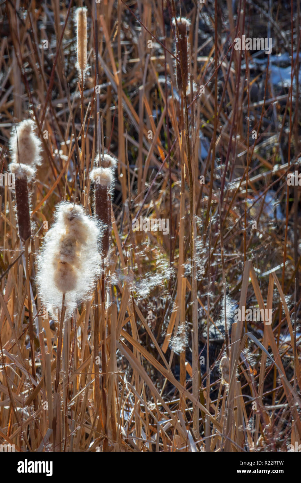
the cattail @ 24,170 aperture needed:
0.040 m.
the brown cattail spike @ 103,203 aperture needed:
0.023 m.
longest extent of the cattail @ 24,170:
0.191 m.
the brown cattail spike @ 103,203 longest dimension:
0.131 m.
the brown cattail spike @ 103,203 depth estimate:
0.932 m.
